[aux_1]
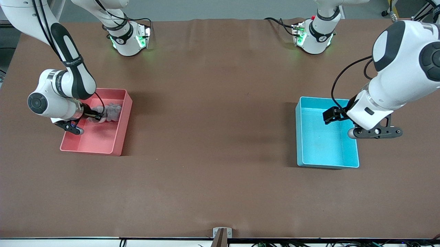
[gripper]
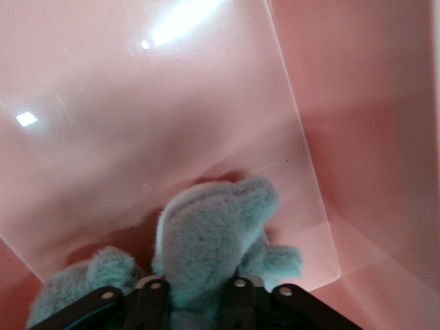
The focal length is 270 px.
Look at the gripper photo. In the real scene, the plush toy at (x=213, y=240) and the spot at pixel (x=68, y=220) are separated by 11.4 centimetres, point to point.
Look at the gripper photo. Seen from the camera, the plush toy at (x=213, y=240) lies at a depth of 12.5 centimetres.
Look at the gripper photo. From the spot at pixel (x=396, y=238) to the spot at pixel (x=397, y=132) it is 5.5 centimetres.
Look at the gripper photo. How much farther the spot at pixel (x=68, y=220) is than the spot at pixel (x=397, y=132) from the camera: 8.6 centimetres.
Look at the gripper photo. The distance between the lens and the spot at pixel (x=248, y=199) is 15.2 centimetres.
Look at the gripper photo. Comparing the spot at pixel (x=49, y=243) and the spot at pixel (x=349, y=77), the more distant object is the spot at pixel (x=49, y=243).
